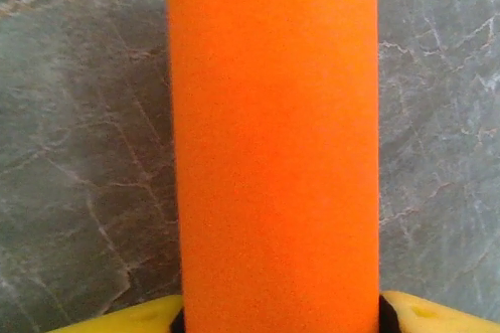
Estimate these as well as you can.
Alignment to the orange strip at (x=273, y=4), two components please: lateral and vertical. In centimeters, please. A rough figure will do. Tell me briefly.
Roughly 0 centimeters to the left and 7 centimeters up.
